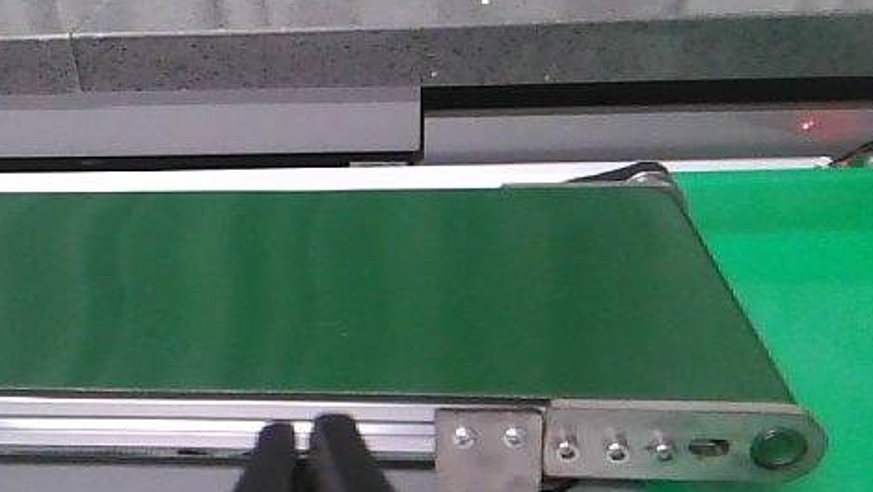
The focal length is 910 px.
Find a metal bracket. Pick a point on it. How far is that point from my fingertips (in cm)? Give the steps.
Where the fingertips would meet: at (317, 489), depth ≈ 11.7 cm
Metal bracket: at (484, 446), depth ≈ 28.7 cm
Forward = object depth − fingertip depth = 28.7 − 11.7 = 17.0 cm
Right of the fingertips ≈ 5.3 cm
Down from the fingertips ≈ 3.2 cm
Total distance = √(forward² + right² + down²) = √(17.0² + 5.3² + 3.2²) = 18.1 cm
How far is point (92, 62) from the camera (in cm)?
57.4
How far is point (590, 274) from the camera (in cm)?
34.3
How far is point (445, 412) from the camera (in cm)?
28.4
